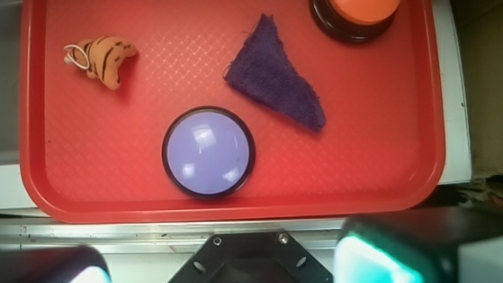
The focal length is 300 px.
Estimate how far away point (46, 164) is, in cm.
29.0
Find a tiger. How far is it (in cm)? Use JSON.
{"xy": [104, 58], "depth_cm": 26.3}
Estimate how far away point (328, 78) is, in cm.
29.7
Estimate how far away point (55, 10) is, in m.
0.296
